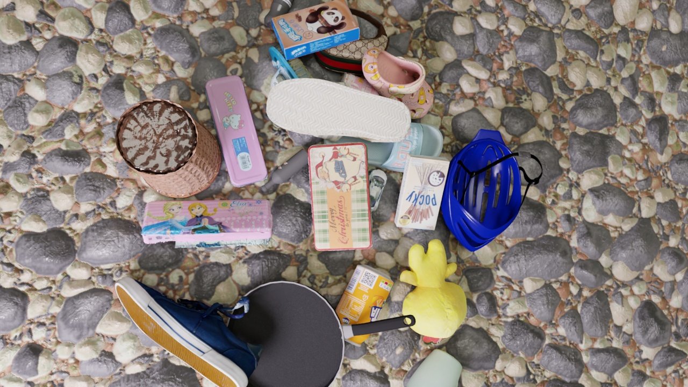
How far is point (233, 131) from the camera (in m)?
0.939
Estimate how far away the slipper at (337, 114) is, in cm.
93.4
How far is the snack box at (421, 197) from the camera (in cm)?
98.5
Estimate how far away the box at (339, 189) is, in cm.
94.8
